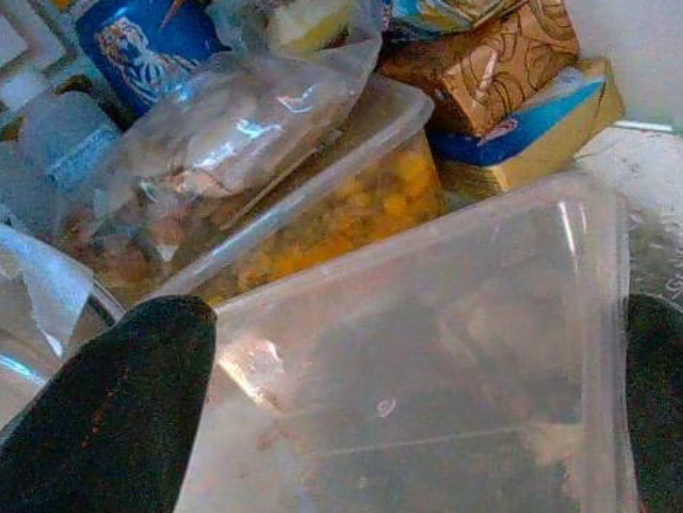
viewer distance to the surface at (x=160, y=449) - 7.8 centimeters.
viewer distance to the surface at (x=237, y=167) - 21.4 centimeters.
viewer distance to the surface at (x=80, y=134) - 31.0 centimeters.
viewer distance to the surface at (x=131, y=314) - 8.8 centimeters.
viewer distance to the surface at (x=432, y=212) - 24.2 centimeters.
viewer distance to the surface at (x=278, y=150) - 21.6 centimeters.
